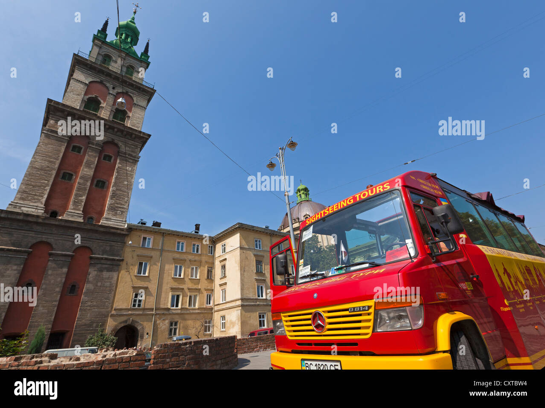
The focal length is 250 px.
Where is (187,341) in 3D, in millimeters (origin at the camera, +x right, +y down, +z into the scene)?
(-3074, 4994, 9033)

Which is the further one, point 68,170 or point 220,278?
point 220,278

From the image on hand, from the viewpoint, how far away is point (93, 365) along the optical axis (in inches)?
244

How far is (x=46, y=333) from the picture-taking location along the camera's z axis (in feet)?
62.7

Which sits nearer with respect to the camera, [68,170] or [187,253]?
[68,170]

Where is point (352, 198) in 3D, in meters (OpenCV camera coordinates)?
(1.59, -0.10, 5.04)

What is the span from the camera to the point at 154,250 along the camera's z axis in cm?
2897

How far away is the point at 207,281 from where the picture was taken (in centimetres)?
3202

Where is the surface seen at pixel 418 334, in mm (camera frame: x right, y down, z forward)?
(1670, 1495, 2874)

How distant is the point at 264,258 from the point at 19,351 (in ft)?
74.0

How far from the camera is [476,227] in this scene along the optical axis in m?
5.36

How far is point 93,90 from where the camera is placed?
29.2 metres

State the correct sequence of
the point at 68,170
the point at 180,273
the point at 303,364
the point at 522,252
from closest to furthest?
the point at 303,364
the point at 522,252
the point at 68,170
the point at 180,273

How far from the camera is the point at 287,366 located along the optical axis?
4.03 meters

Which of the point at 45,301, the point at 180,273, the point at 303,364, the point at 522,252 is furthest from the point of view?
the point at 180,273

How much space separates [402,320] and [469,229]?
10.8 ft

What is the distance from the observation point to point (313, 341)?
150 inches

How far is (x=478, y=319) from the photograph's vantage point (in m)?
3.75

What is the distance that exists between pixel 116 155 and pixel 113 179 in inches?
133

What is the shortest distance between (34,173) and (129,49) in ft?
78.6

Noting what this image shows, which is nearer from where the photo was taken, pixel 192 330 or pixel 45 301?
pixel 45 301

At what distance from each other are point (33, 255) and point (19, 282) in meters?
2.24
